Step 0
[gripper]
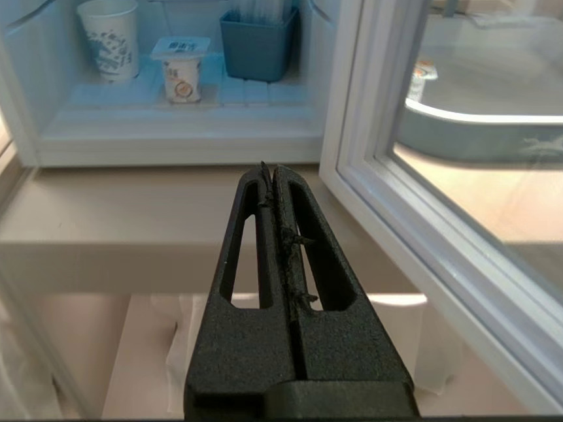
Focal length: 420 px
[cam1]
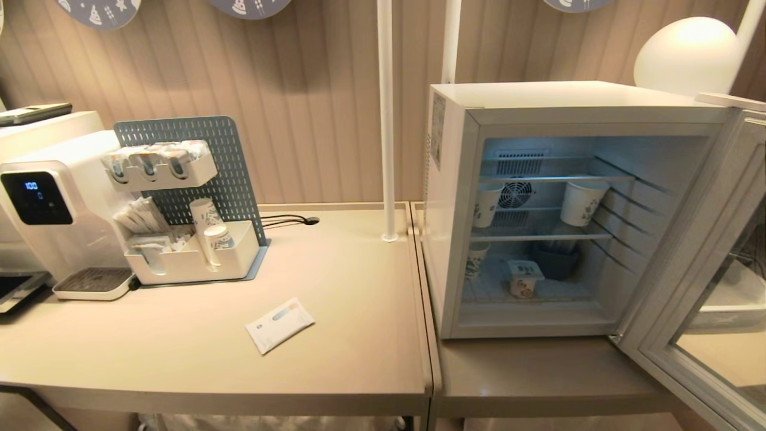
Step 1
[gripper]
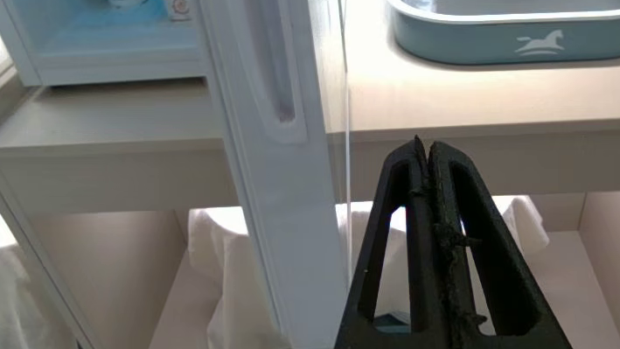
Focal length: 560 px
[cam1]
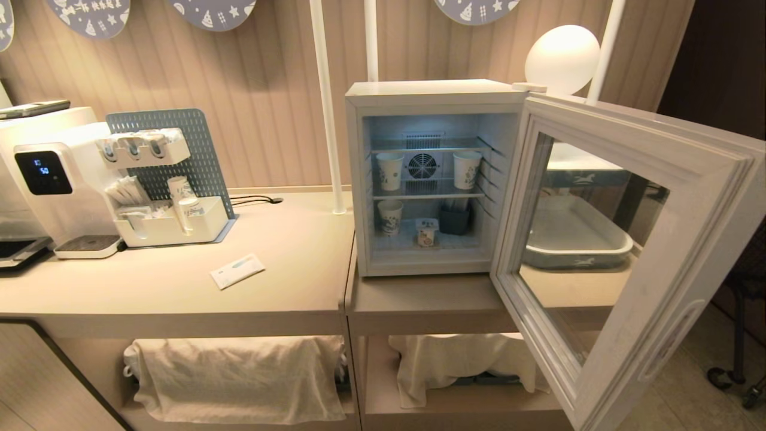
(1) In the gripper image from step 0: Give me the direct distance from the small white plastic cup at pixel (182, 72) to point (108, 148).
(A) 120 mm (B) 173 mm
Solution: (A) 120 mm
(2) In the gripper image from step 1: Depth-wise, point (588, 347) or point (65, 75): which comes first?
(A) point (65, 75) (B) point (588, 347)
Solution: (A) point (65, 75)
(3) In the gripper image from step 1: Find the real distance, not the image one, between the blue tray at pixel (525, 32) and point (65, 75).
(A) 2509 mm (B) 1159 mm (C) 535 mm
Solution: (C) 535 mm
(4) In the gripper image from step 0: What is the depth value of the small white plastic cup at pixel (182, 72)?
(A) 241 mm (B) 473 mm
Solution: (B) 473 mm
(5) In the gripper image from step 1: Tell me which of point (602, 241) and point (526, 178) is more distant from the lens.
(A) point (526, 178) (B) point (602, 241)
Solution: (B) point (602, 241)
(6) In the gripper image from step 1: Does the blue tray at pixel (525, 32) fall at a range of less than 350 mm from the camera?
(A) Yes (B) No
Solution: (B) No
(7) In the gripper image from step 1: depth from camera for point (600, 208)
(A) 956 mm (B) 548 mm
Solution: (A) 956 mm
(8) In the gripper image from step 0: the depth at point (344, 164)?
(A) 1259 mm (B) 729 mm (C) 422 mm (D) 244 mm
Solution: (C) 422 mm
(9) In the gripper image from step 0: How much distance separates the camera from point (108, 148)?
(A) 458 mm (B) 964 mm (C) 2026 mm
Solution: (A) 458 mm
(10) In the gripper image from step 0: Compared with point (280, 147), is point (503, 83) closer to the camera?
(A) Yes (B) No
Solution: (B) No
